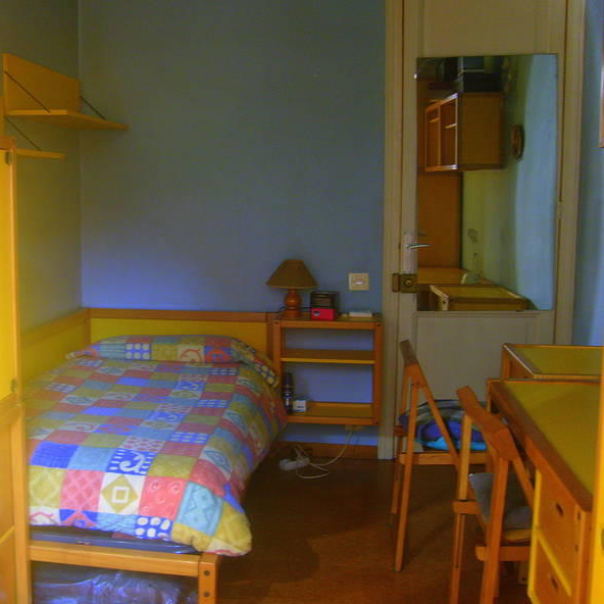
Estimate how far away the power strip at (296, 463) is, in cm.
403.8
